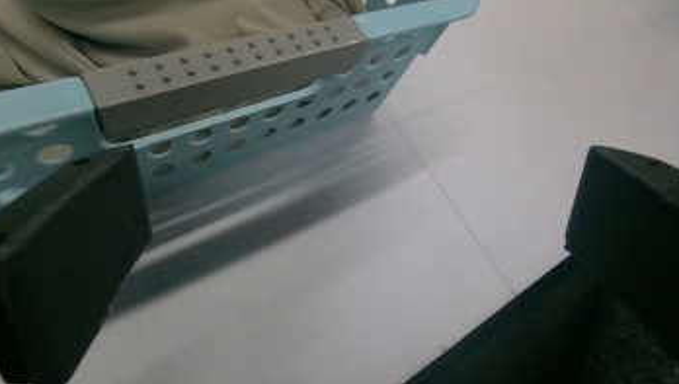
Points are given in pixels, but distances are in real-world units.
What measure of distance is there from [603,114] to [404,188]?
0.583ft

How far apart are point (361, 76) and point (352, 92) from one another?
0.01m

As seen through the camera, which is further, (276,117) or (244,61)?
(276,117)

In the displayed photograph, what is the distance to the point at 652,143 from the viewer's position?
0.30m

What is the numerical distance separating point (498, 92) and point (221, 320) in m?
0.21

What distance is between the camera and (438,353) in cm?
17.9

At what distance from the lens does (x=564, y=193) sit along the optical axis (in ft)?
0.81

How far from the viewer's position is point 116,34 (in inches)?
5.92

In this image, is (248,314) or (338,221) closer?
(248,314)

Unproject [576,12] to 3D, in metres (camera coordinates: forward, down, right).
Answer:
(0.347, -0.145, 0.192)

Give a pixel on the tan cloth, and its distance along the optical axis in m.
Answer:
(143,2), 0.149 m

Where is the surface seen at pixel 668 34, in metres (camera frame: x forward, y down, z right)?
(0.378, -0.139, 0.290)

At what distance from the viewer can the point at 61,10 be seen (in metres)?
0.15

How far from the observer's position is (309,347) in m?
0.16

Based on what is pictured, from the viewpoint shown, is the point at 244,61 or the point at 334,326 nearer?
the point at 244,61

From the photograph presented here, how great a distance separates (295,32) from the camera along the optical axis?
122 millimetres

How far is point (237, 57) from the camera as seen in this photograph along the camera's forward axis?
0.363 feet

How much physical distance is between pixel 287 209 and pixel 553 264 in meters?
0.14
